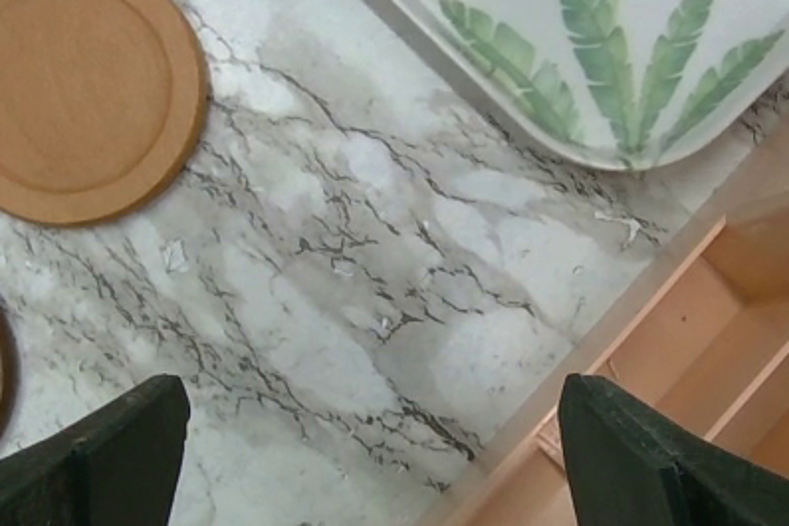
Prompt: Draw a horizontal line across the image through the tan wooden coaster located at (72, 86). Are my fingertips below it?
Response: yes

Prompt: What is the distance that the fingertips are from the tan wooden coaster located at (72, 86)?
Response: 172 mm

